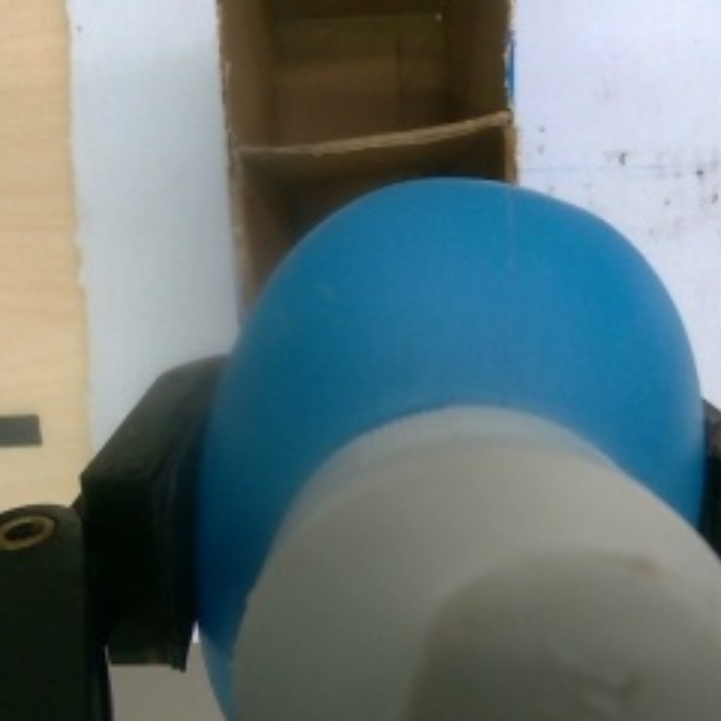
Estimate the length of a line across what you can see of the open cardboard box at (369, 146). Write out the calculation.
True span ≈ 9.8 cm
Endpoints: (228, 154), (510, 140)
Span in the image = √((510 − 228)² + (154 − 140)²) = 282 px
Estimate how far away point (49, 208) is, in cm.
41.5
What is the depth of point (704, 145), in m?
0.379
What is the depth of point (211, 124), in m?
0.392
